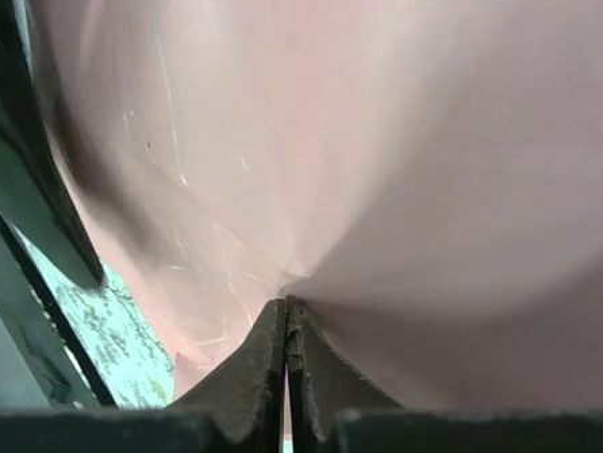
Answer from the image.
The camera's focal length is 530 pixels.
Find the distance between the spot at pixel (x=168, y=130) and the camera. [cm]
15.9
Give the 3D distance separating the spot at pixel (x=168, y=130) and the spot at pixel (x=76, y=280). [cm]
5.9
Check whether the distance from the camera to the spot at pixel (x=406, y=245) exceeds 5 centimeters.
Yes
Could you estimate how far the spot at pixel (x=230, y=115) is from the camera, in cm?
13.8
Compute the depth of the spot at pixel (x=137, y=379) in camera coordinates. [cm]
26.8
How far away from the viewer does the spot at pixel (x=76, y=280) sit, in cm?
17.2
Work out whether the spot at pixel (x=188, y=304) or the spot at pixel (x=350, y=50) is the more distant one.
spot at pixel (x=188, y=304)
